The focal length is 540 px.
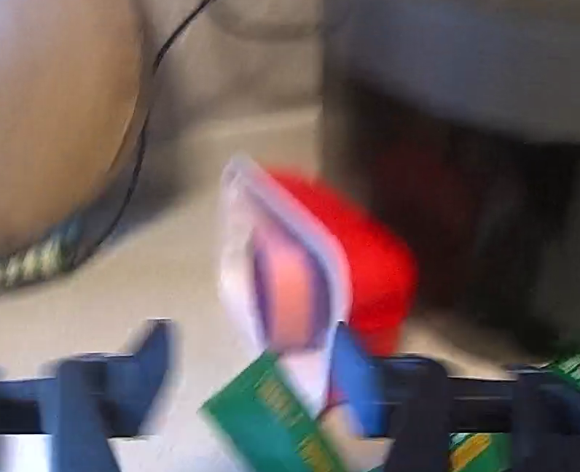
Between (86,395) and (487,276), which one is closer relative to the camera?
(86,395)

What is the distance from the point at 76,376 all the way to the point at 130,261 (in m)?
0.405

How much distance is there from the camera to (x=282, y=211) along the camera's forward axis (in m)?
0.324

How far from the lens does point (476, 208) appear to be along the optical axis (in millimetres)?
306

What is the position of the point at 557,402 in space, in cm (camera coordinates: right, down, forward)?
(4.4, 2.8, 8.0)

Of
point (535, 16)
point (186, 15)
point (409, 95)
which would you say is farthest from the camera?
point (186, 15)

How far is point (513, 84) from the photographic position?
25.7 cm

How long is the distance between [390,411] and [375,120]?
0.295 m

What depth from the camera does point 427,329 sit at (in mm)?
374

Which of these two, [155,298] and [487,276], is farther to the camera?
[155,298]

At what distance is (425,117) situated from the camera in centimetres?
31.0

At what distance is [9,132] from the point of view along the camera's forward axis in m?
0.415

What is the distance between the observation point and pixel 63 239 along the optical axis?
45.0 centimetres

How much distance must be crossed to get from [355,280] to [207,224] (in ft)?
0.935

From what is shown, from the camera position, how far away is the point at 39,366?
1.179ft

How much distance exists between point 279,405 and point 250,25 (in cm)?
41.0

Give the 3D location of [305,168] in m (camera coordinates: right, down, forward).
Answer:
(0.018, -0.077, 0.628)

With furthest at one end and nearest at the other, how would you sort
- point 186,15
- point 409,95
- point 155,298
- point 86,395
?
point 186,15 → point 155,298 → point 409,95 → point 86,395

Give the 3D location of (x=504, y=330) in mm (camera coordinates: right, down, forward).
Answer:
(137, 61, 329)

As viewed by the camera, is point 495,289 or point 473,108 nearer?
point 473,108

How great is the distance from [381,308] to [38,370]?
24.4cm

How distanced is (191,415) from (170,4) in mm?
400

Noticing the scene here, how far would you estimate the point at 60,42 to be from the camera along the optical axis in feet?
1.325
